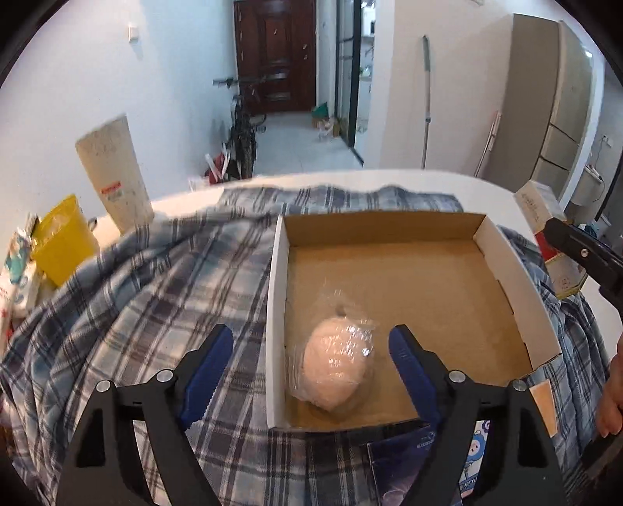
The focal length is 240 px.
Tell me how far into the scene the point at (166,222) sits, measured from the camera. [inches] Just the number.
8.4
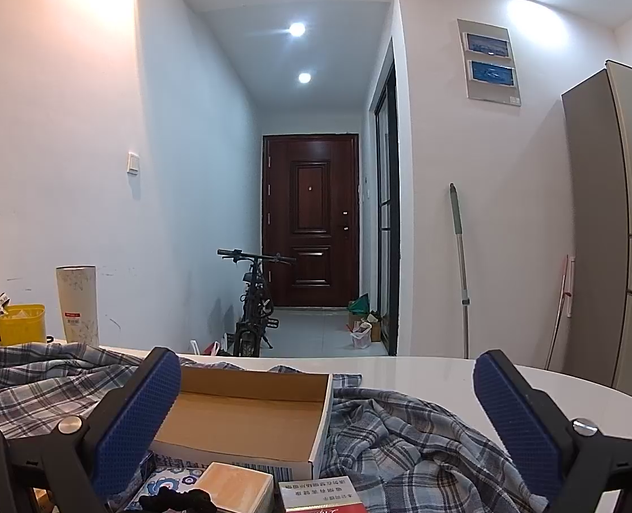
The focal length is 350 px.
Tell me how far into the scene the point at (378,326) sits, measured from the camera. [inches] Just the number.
118.0
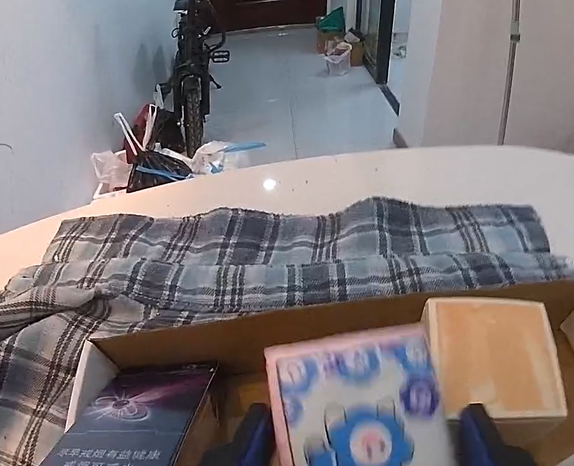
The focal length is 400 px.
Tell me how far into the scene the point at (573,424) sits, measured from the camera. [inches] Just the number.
5.1
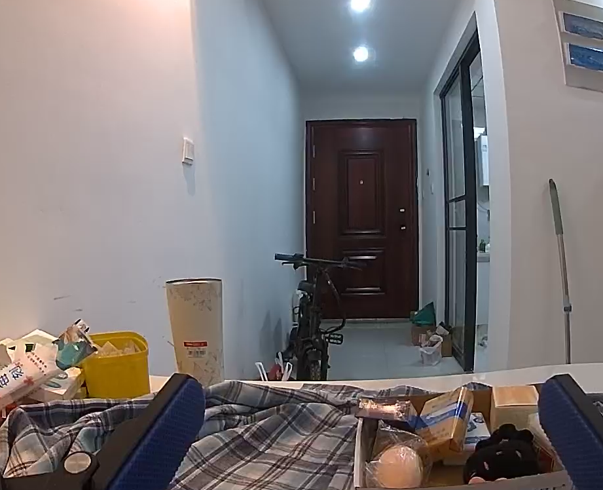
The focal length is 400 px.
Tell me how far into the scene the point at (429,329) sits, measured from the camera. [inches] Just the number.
123.0
